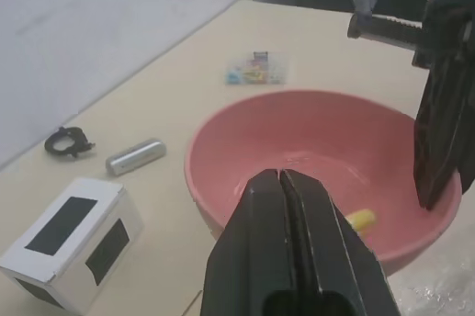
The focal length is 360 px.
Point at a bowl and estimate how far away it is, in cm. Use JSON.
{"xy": [349, 141], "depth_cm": 25.2}
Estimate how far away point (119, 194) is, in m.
0.339
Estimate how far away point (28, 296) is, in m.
0.337
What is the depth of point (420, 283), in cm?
31.1
